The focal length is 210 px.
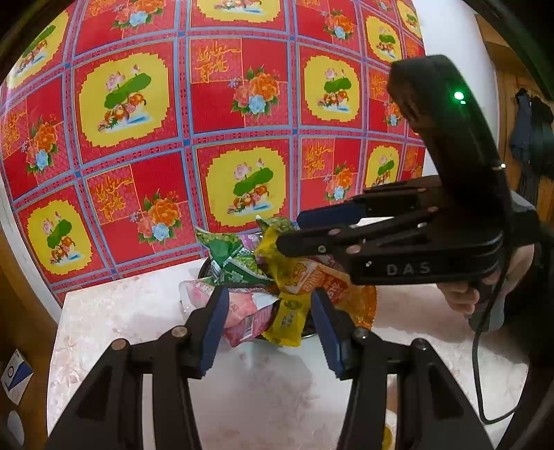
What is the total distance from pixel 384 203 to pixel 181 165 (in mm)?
223

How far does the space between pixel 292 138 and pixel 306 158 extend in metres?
0.039

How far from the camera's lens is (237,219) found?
0.991 ft

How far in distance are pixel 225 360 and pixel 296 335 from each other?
0.216 ft

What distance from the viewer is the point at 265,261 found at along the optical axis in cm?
17.3

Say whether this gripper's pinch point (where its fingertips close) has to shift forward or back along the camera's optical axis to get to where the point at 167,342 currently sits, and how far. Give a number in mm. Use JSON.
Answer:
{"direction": "back", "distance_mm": 62}

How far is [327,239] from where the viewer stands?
0.396 ft

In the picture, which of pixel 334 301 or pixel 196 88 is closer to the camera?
pixel 334 301

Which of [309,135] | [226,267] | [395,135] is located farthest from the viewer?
[395,135]

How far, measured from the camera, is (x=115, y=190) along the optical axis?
20.7 cm

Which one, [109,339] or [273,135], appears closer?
[109,339]

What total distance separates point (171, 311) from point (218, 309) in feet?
0.432

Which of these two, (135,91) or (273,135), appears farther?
(273,135)

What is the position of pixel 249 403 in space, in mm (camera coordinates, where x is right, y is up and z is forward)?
(-14, -124, 120)

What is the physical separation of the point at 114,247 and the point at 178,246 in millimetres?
97

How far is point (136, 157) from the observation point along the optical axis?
0.203 meters

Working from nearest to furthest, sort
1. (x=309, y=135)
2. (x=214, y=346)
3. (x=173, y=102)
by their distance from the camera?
(x=214, y=346), (x=173, y=102), (x=309, y=135)

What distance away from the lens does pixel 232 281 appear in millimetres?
158

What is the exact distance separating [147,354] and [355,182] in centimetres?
39.9

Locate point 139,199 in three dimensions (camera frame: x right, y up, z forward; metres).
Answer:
(-0.161, 0.045, 0.228)

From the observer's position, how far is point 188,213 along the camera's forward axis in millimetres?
266

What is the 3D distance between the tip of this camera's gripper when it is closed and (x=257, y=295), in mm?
28

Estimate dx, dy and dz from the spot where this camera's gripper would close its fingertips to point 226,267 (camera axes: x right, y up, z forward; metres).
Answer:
(-0.030, 0.012, 0.024)

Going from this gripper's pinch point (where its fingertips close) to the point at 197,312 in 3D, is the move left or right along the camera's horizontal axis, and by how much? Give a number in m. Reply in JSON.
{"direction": "left", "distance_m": 0.034}

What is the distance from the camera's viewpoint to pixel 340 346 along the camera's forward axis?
2.84 inches

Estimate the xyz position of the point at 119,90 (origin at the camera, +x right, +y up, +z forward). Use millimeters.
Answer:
(-168, 165, 152)

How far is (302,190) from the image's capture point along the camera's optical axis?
32.5cm
